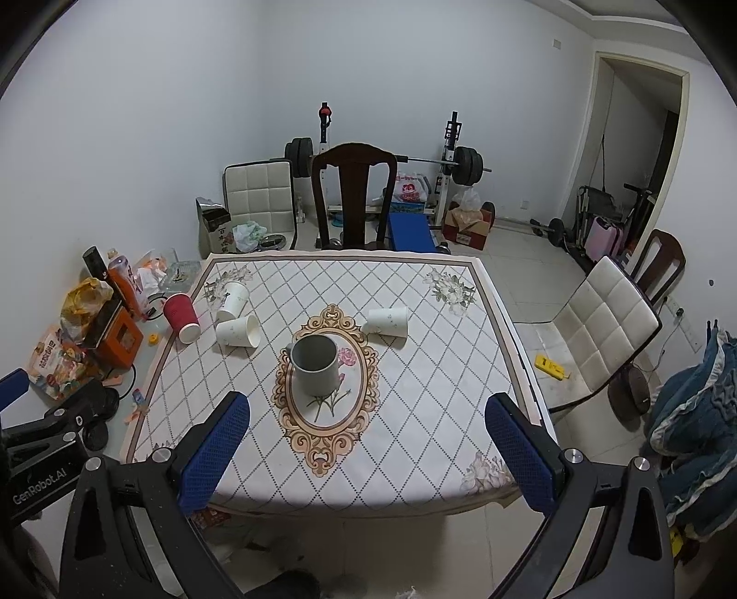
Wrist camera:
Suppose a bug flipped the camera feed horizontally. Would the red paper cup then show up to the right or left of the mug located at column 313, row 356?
right
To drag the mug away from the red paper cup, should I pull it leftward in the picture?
no
